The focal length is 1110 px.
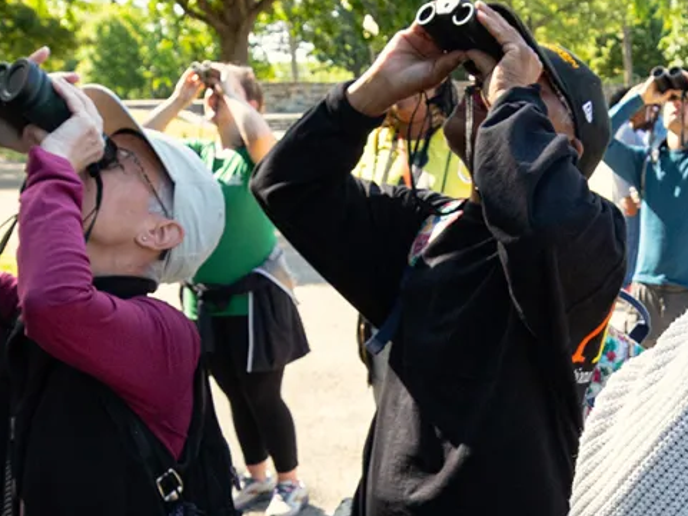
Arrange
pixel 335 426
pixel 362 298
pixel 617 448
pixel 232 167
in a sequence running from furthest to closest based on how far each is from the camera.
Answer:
pixel 335 426, pixel 232 167, pixel 362 298, pixel 617 448

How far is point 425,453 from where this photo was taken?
7.79ft

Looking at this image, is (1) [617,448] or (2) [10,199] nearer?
(1) [617,448]

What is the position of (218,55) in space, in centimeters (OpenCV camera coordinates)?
(-187, -320, 1810)

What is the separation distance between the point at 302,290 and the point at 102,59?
51186 millimetres

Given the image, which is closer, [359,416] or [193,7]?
[359,416]

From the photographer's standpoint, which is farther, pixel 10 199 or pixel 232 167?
pixel 10 199

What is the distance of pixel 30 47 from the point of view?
20.9 metres

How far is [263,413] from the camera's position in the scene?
16.1ft

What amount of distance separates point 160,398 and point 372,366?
114 cm

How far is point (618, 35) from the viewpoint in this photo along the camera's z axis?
43.7 m

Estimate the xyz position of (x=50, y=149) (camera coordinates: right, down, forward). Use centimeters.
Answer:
(-64, -25, 270)

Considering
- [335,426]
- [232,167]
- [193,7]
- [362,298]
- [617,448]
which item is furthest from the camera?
[193,7]

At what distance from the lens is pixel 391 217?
2755 millimetres

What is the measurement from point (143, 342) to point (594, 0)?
37780 mm

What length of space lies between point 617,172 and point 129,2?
12214mm

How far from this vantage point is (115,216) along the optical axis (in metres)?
2.93

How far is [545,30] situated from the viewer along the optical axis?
3797cm

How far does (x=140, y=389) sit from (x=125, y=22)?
54538 millimetres

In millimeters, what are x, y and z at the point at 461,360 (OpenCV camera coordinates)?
(256, 219, 2359)

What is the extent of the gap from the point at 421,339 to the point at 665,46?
45247 mm

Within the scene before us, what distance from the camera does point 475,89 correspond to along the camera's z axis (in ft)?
8.63

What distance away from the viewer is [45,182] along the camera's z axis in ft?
8.64
